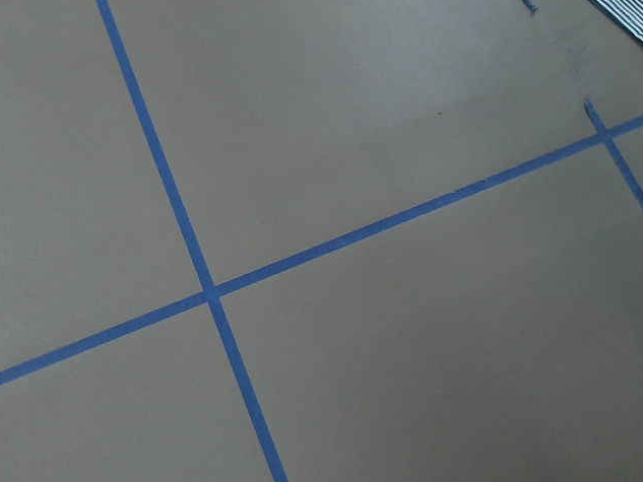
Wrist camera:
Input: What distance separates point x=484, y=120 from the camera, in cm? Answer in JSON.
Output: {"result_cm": 45.2}
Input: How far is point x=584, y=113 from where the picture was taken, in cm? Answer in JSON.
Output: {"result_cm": 46.2}
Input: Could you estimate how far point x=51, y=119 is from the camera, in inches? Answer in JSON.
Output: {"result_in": 16.7}
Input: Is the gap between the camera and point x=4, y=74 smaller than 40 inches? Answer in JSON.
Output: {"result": true}
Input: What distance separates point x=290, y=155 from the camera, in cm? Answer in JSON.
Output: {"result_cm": 43.1}
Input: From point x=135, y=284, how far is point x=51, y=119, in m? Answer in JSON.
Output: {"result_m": 0.173}
